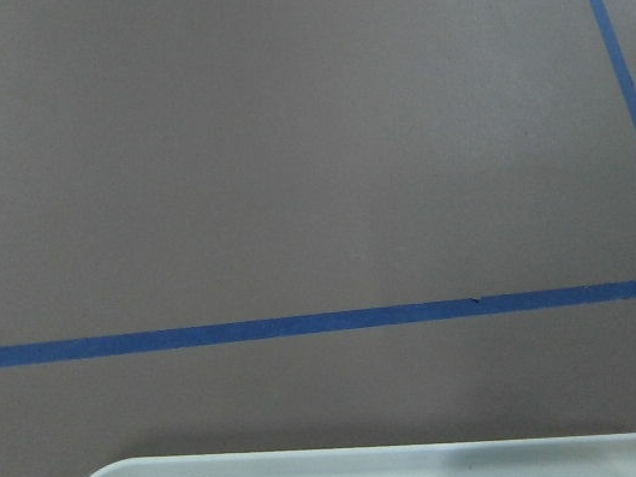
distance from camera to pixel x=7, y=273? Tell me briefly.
About 0.284 meters from the camera.
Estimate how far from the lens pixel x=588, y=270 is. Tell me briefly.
Around 0.316 meters.
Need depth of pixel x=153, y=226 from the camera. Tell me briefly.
About 0.300 meters from the camera.
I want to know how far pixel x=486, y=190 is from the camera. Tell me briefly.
I'd estimate 0.326 meters.
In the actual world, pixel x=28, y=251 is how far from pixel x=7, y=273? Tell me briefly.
approx 0.014 meters
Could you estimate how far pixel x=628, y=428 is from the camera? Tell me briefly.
Pixel x=628, y=428 sits about 0.288 meters away.
